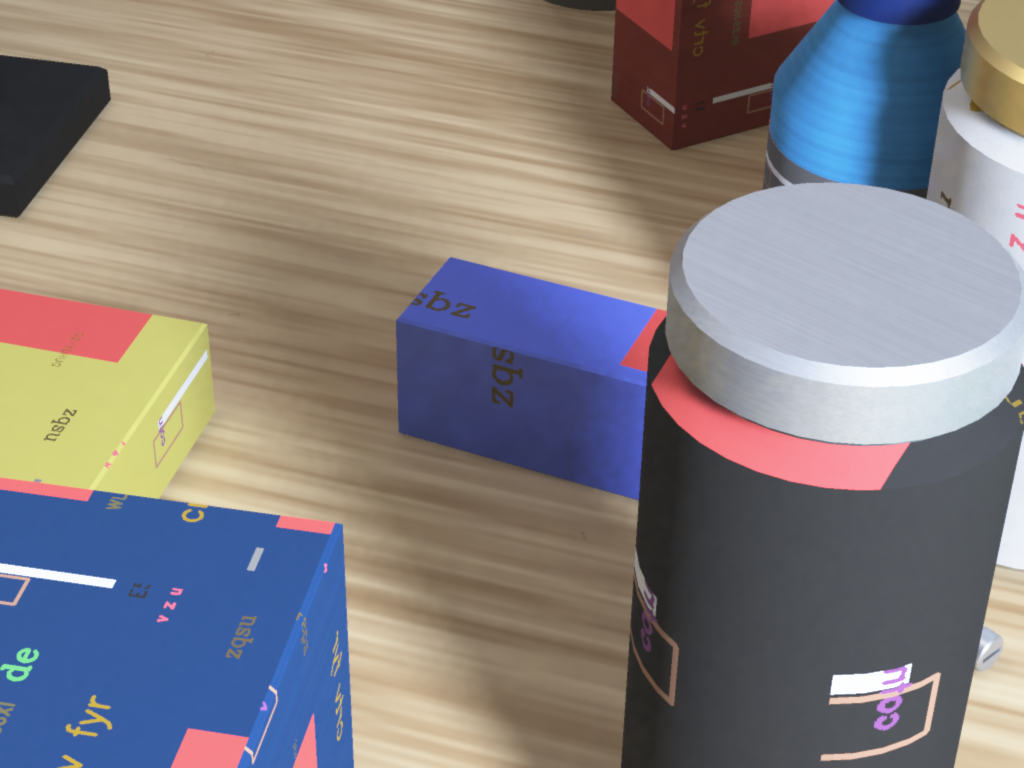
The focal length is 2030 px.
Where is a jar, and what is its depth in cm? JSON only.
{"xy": [822, 482], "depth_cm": 31.4}
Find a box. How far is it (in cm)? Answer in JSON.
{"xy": [527, 374], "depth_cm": 50.1}
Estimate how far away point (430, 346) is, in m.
0.509
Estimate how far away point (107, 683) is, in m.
0.235
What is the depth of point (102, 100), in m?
0.662
